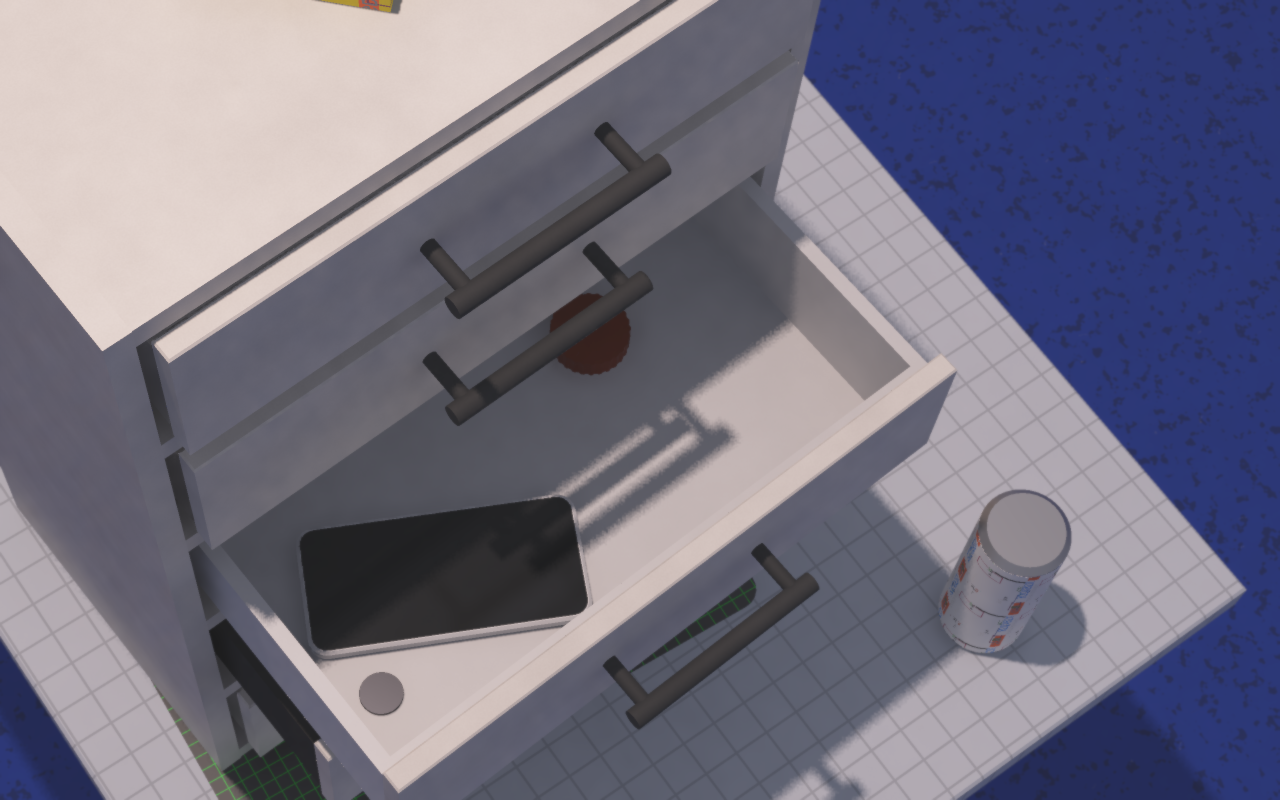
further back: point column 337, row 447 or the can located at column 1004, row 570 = can located at column 1004, row 570
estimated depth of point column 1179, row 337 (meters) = 2.30
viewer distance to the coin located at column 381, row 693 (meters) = 1.20
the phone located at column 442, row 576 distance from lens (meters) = 1.23
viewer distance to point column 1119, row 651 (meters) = 1.49
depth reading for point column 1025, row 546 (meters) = 1.37
